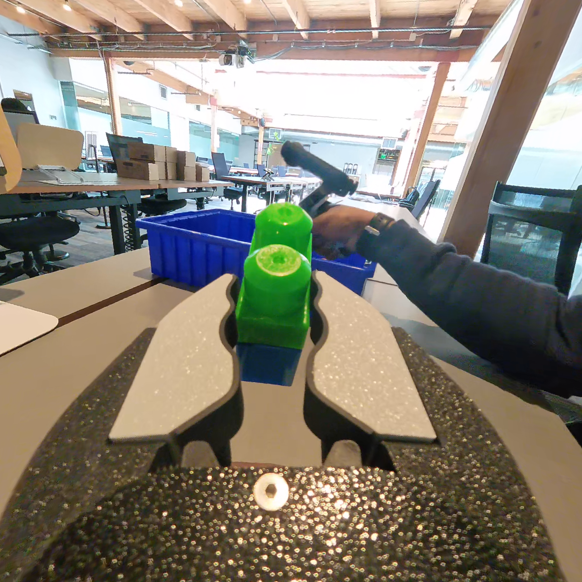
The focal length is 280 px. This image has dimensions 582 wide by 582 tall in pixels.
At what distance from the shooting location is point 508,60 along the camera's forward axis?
1326 mm

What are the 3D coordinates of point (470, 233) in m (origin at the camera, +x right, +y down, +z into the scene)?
(0.942, -0.300, 1.564)

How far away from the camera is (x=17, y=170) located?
13.63 inches

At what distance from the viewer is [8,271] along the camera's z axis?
69.23 inches

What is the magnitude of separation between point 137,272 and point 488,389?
0.586m

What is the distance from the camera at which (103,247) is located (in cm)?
293.0

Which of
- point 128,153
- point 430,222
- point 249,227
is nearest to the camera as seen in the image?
point 249,227

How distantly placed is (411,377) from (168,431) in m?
0.062

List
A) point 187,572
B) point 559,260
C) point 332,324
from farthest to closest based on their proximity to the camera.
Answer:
point 559,260
point 332,324
point 187,572

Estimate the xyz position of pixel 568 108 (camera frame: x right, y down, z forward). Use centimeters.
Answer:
(305.8, -201.8, 340.7)

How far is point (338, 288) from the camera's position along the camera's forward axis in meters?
0.113

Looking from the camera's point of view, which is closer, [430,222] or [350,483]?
[350,483]

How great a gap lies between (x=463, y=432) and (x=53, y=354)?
1.238ft

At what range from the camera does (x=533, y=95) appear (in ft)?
4.358

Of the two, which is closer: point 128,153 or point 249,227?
point 249,227

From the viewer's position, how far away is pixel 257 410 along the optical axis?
10.45 inches

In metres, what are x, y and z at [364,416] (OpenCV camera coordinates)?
(0.017, 0.029, 0.066)

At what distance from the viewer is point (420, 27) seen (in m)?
4.462

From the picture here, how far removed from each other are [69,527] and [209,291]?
0.250ft

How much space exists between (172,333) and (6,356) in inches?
13.04

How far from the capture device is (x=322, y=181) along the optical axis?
0.448 metres

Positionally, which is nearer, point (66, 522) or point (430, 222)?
point (66, 522)

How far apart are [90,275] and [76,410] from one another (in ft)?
1.742
